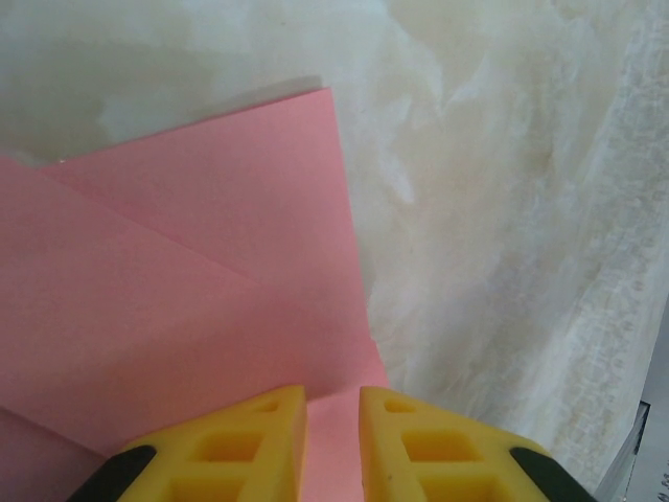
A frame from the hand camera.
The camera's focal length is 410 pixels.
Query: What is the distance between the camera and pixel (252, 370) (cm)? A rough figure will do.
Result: 8 cm
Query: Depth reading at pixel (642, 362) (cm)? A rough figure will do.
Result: 43 cm
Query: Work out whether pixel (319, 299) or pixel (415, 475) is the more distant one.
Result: pixel (319, 299)
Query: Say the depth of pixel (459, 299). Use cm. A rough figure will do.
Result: 13 cm
